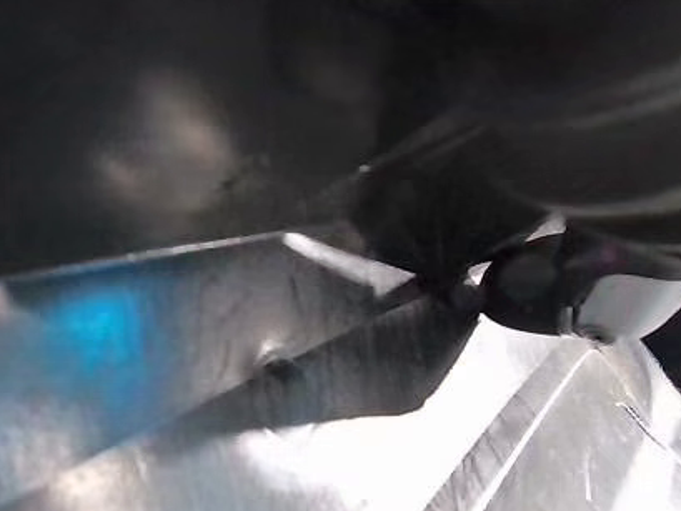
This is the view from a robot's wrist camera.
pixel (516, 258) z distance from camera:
13.5 centimetres
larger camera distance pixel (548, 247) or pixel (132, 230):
pixel (548, 247)
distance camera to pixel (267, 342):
7.8 centimetres
